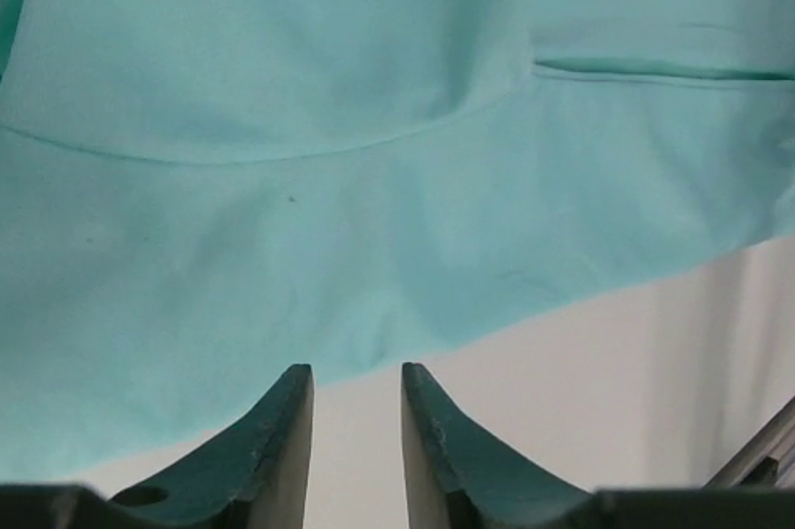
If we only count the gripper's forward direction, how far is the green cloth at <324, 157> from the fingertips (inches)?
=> Around 3.4 in.
